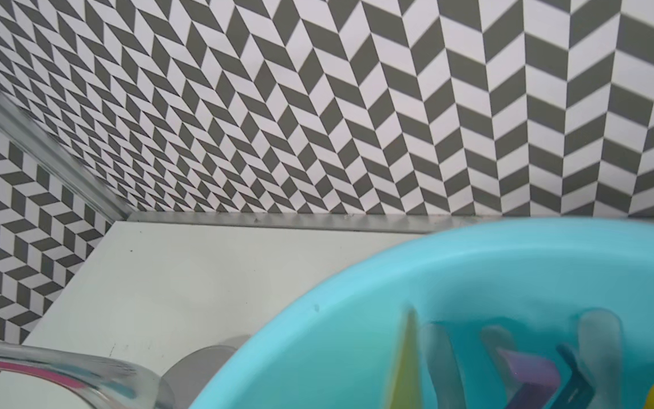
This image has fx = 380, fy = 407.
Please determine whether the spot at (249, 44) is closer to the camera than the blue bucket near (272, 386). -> No.
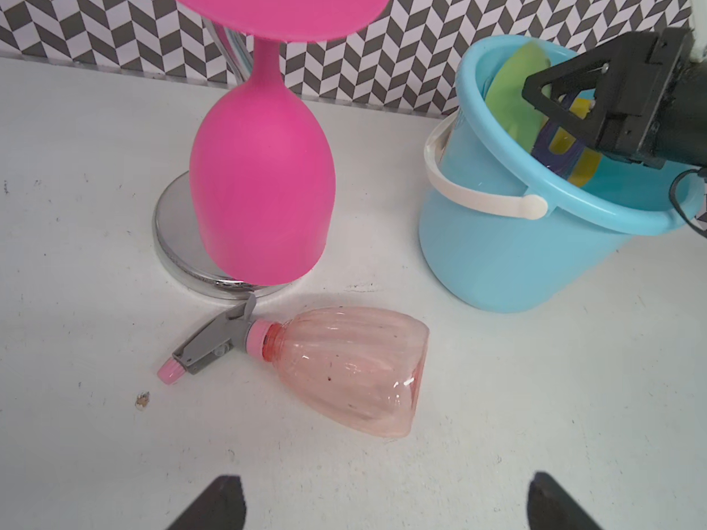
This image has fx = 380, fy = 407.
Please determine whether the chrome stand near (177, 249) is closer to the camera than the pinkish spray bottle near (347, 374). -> No.
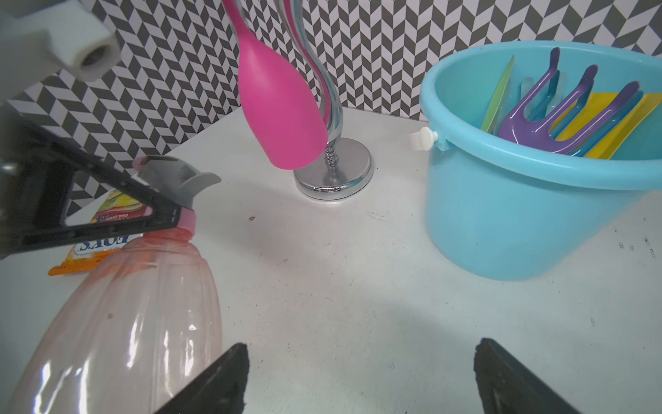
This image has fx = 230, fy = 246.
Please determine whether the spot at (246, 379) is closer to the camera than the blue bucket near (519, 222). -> Yes.
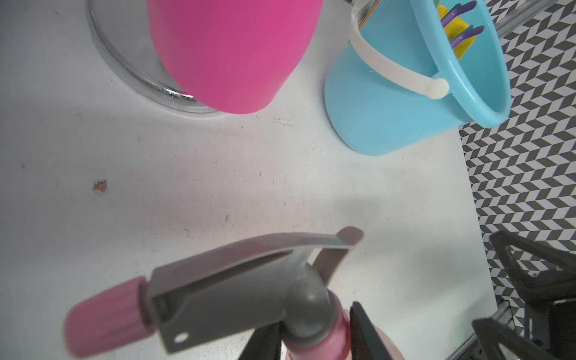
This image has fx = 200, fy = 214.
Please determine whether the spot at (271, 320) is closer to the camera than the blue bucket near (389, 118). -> Yes.
